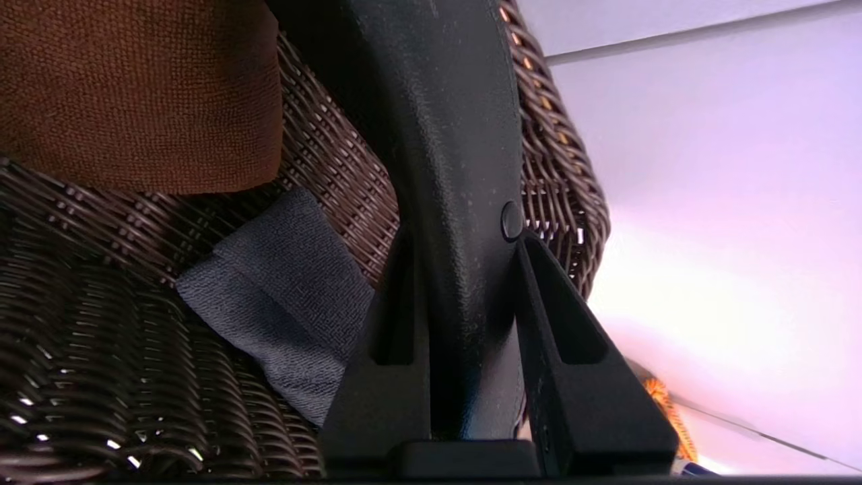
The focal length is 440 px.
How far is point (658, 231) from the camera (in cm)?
23.3
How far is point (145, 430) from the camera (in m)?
0.117
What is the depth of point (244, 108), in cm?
13.3
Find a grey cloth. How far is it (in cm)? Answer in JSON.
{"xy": [279, 292], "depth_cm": 16.3}
